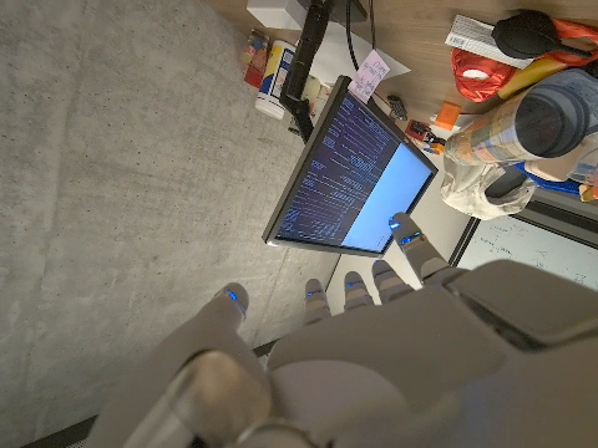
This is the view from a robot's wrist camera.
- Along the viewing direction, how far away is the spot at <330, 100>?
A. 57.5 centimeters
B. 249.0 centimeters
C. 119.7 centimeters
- A
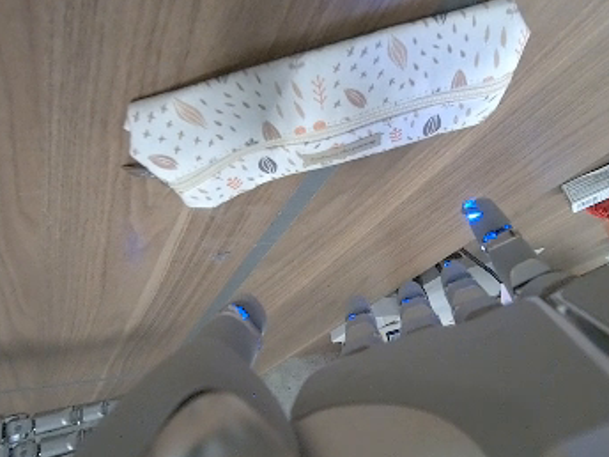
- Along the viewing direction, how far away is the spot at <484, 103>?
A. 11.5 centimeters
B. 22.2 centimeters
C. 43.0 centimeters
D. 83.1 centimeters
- B
